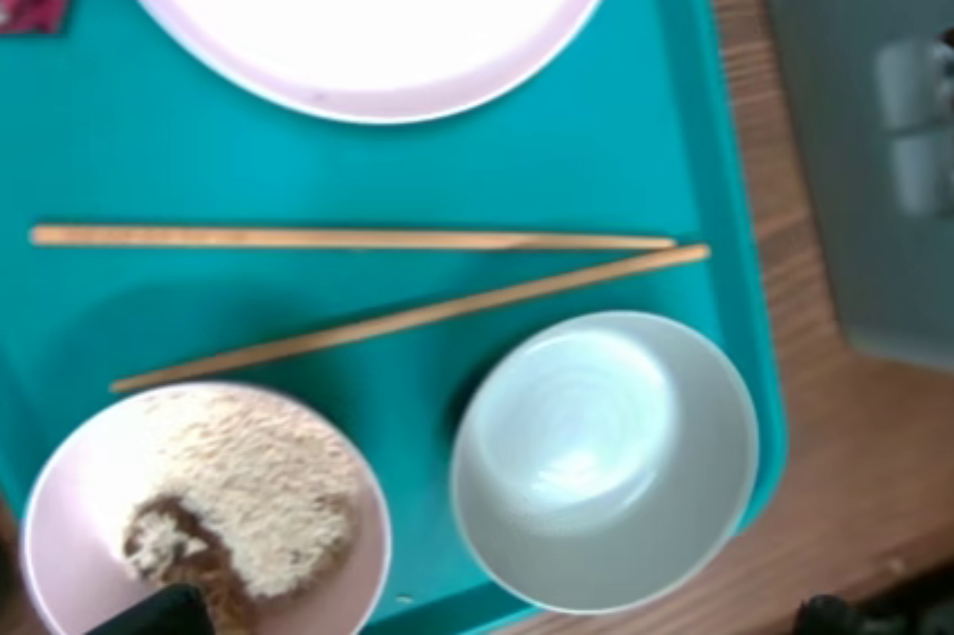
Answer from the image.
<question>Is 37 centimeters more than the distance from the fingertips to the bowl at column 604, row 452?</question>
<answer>yes</answer>
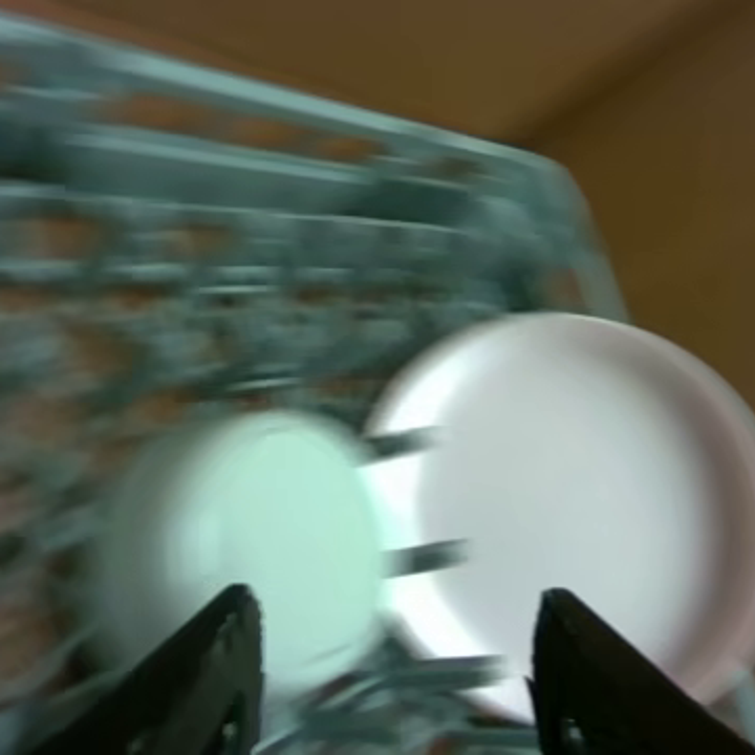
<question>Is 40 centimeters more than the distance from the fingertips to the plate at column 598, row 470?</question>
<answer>yes</answer>
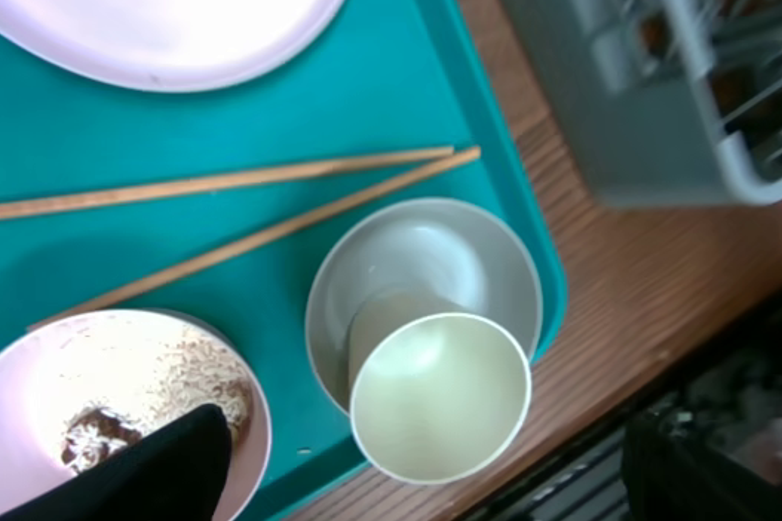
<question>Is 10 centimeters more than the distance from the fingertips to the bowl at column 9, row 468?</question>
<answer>no</answer>
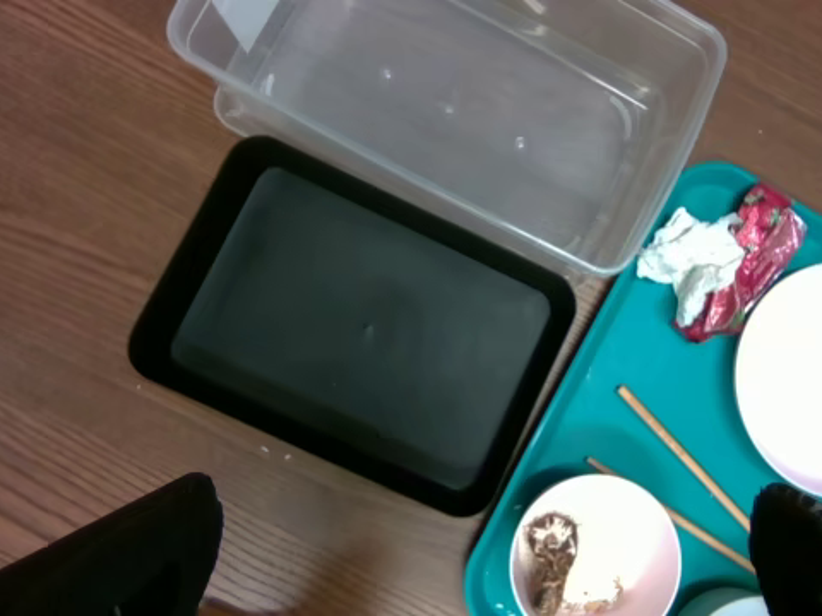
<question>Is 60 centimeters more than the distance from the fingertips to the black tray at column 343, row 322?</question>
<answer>yes</answer>
